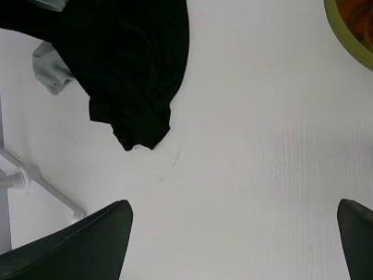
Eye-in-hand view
My fingers vs the green bin seen at (339, 22): how far apart, left to right? Roughly is fine. Right 7 centimetres
How far in front of the end effector tip, along its axis, is the green bin seen at (339, 22)? Roughly is fine. ~13 centimetres
